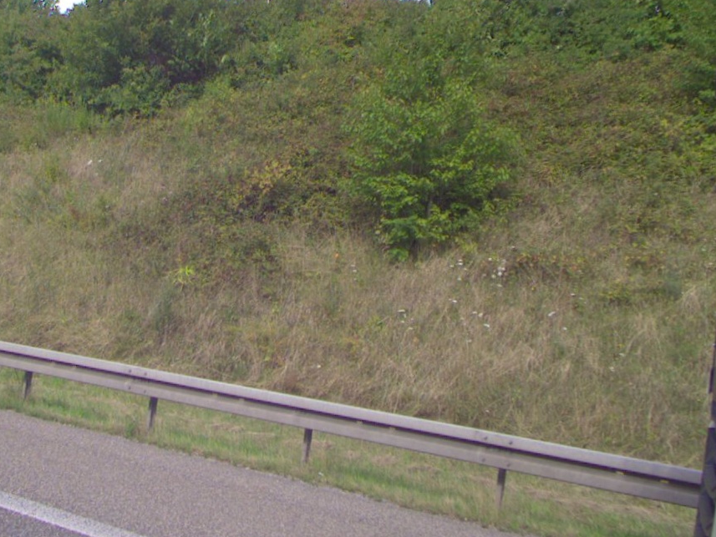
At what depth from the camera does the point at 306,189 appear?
18.1 meters

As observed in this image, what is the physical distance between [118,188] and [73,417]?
1236 centimetres

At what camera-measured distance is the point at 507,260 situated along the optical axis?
14.6 metres

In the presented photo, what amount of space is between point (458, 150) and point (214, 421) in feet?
22.5

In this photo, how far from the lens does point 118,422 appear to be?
945 cm

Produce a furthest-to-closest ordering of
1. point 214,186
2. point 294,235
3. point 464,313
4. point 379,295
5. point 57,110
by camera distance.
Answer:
point 57,110 → point 214,186 → point 294,235 → point 379,295 → point 464,313

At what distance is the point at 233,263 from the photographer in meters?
15.4

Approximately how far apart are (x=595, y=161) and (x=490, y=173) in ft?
11.1

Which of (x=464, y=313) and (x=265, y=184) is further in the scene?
(x=265, y=184)

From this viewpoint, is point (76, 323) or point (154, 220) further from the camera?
point (154, 220)

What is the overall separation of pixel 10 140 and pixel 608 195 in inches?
672

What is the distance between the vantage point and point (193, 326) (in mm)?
14192

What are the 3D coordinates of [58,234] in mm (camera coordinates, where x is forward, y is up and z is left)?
(18401, 798, 6924)

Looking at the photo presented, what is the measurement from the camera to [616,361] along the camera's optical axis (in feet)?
42.5

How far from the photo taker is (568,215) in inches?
661

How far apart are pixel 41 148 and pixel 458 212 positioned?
14352mm

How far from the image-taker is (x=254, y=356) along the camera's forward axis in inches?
505

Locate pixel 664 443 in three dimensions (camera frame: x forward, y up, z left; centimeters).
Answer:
(1120, -211, -373)

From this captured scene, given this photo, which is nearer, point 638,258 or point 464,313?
point 464,313

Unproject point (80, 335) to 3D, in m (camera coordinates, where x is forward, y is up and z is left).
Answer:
(14.01, -1.13, 4.90)

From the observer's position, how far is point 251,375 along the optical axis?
1292cm

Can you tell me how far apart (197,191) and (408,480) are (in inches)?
416

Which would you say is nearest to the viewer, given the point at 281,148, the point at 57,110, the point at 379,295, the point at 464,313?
the point at 464,313
